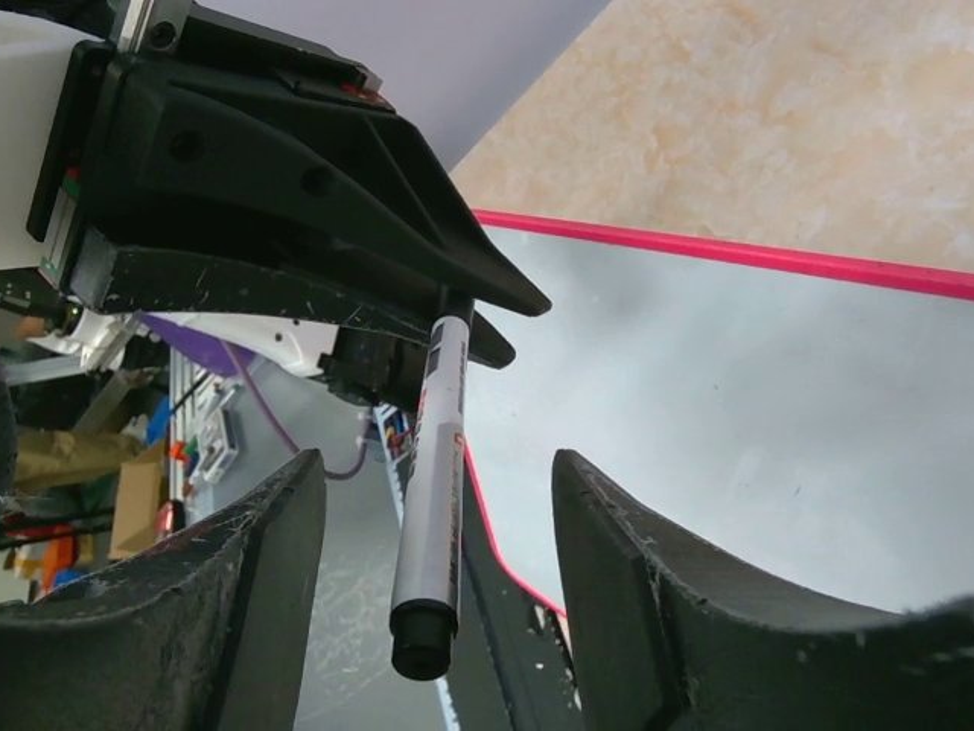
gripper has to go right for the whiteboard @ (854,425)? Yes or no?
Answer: yes
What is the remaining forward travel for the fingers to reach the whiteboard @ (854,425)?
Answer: About 4.7 centimetres.
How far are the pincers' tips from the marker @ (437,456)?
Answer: Close to 1.3 centimetres.
